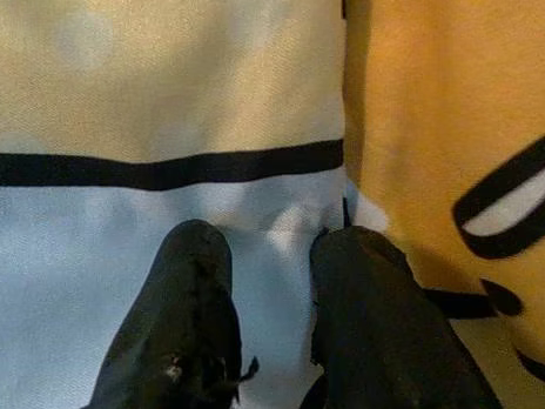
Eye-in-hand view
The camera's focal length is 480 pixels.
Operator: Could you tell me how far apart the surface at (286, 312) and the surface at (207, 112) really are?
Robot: Close to 4.7 cm.
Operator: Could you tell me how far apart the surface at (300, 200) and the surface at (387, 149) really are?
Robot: Close to 2.1 cm.
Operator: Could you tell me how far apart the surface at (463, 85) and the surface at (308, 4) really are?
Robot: Close to 3.2 cm.
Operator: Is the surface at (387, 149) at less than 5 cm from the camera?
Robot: nope
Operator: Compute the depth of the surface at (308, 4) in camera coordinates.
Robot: Looks like 9.0 cm.
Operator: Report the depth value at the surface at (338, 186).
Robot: The depth is 10.8 cm.
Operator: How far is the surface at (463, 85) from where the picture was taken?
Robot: The camera is 8.5 cm from the surface at (463, 85).
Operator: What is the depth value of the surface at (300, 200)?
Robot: I'd estimate 10.6 cm.
